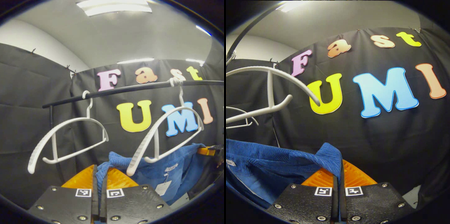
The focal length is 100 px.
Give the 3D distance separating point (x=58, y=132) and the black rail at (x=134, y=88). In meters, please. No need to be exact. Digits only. 0.86
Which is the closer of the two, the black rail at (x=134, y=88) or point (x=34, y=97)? black rail at (x=134, y=88)
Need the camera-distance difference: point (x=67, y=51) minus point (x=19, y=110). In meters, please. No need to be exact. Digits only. 1.35
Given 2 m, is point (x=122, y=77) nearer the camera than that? Yes
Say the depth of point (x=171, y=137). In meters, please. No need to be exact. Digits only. 0.75
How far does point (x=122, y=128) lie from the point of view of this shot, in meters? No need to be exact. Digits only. 0.89
